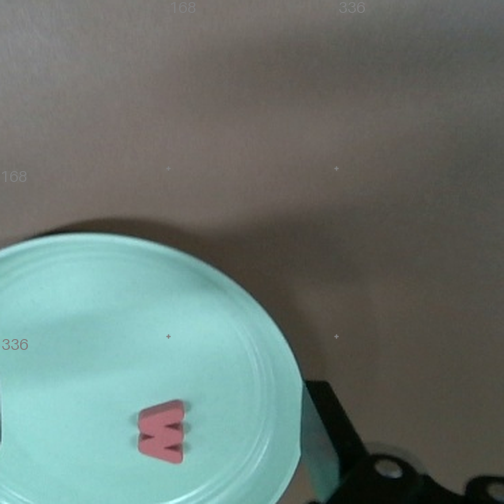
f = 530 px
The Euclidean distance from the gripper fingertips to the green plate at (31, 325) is 12.0 centimetres.
